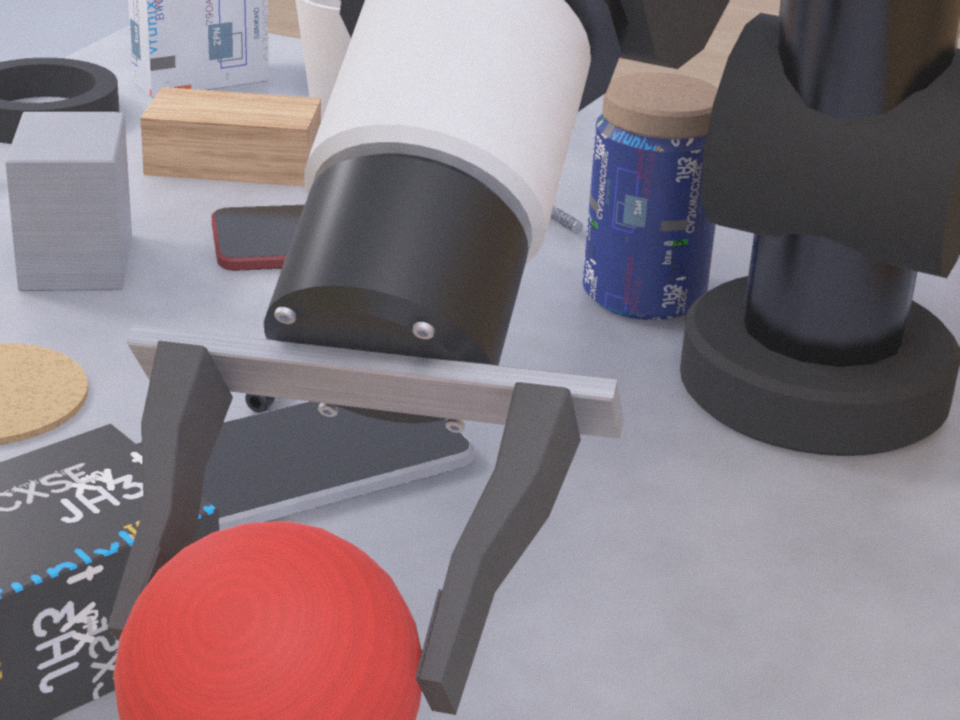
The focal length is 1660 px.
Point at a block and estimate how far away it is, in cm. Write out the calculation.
Pixel: (70, 201)
Edge pixels: (63, 112), (74, 290)
Size in pixels = √((74 - 63)² + (290 - 112)²) = 178 px
Actual size ≈ 10.2 cm
Distance = focal length × actual size / size in pixels = 1660 × 10.2 / 178 = 95.1 cm
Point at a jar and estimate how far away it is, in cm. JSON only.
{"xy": [649, 197], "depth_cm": 86.5}
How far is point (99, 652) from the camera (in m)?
0.61
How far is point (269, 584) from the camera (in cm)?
33.7
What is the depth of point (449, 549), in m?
0.71
